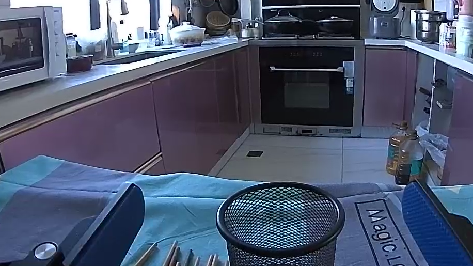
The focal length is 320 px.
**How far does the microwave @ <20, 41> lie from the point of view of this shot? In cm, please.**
about 73.6 cm

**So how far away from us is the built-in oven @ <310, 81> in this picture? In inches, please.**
about 97.2 in

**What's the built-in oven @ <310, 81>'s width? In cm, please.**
about 80.7 cm

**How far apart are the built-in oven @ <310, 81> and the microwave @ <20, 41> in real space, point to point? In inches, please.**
about 80.2 in

